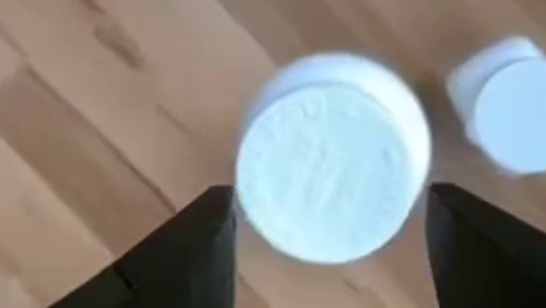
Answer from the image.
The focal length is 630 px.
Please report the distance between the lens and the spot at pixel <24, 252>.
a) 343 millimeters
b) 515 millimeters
a) 343 millimeters

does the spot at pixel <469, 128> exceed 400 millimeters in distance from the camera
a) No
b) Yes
a) No

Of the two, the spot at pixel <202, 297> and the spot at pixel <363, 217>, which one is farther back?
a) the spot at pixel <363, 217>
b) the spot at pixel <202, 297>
a) the spot at pixel <363, 217>

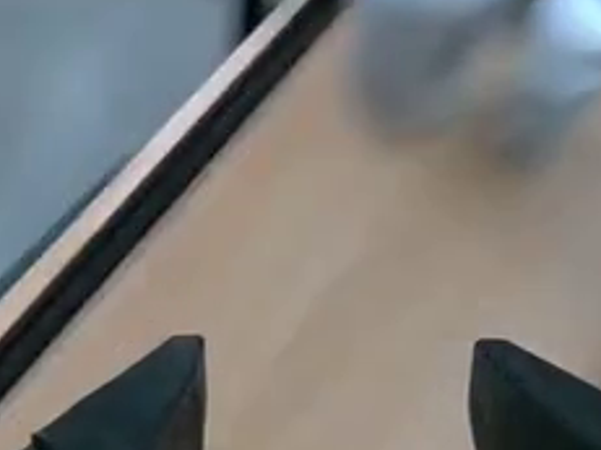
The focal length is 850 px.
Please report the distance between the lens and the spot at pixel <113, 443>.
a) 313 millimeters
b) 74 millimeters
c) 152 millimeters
b) 74 millimeters

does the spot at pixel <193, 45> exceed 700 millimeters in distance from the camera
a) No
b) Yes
b) Yes

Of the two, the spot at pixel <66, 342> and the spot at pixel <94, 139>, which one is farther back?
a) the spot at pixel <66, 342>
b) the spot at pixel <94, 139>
b) the spot at pixel <94, 139>

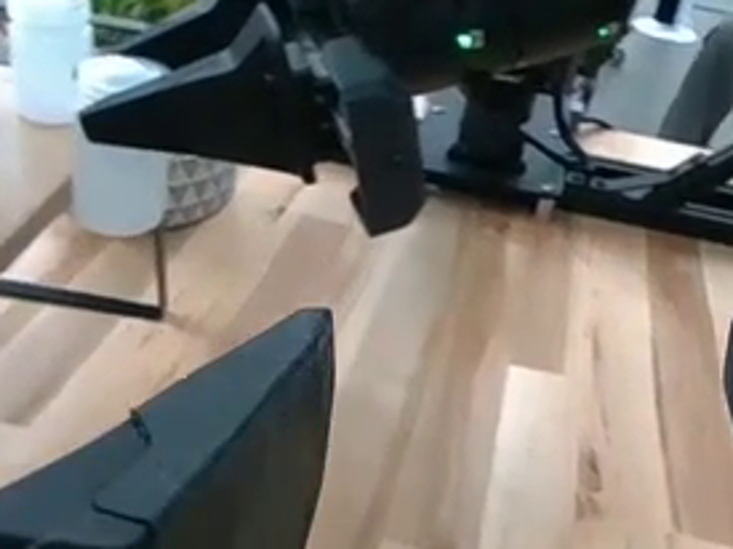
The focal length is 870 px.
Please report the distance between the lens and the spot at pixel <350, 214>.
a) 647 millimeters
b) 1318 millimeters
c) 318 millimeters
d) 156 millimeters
a) 647 millimeters

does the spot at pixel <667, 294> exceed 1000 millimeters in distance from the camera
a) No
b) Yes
a) No

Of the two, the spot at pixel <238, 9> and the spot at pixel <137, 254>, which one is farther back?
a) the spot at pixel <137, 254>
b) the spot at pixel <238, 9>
a) the spot at pixel <137, 254>

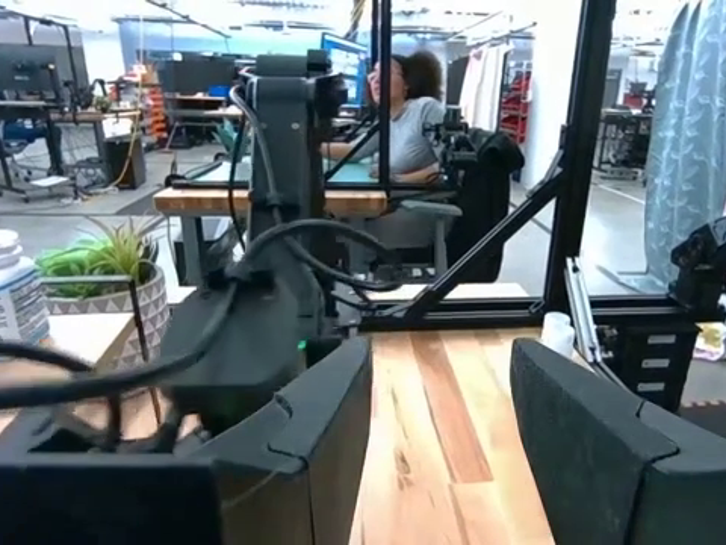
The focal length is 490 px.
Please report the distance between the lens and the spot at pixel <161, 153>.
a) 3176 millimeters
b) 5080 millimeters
b) 5080 millimeters

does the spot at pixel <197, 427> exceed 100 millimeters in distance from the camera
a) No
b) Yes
b) Yes

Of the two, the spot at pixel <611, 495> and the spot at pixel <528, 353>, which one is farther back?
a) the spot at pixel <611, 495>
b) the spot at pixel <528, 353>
b) the spot at pixel <528, 353>

